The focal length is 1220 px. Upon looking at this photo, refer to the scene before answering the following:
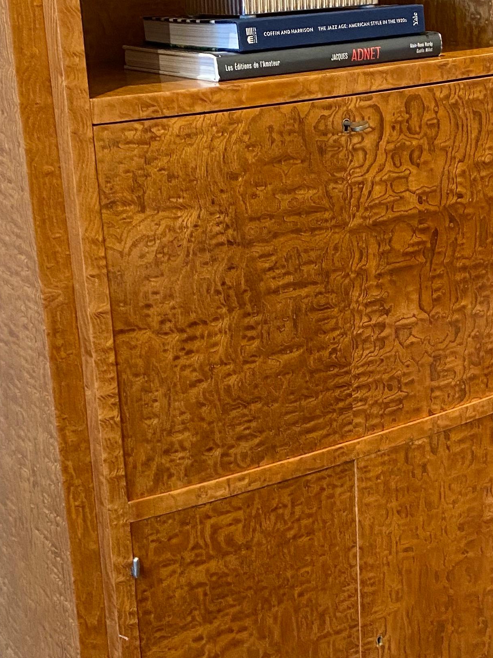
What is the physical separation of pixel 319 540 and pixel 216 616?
17 centimetres

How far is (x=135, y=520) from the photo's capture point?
1442 mm

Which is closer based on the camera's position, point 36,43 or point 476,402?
point 36,43

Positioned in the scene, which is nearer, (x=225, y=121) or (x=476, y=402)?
(x=225, y=121)

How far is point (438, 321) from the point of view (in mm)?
1631

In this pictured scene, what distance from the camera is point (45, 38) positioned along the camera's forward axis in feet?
4.25

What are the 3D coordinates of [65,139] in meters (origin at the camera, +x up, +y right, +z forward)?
(0.20, -0.19, 1.31)

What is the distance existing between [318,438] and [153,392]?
9.9 inches

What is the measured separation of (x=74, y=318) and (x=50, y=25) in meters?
0.32

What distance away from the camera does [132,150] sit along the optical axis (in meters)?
1.33

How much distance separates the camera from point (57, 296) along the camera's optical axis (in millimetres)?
1366

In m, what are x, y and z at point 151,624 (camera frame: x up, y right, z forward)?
(-0.36, -0.12, 1.49)

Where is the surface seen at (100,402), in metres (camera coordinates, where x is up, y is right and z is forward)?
(-0.08, -0.16, 1.38)

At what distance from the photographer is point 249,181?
1416mm

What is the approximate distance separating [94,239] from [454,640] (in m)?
0.85

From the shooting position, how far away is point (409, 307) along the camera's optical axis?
5.23ft

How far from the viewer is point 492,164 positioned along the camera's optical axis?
1.62 m

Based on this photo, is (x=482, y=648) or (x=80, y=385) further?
(x=482, y=648)

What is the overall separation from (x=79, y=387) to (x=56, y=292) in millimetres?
118

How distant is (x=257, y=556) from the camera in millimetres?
1544

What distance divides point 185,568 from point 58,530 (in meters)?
0.16
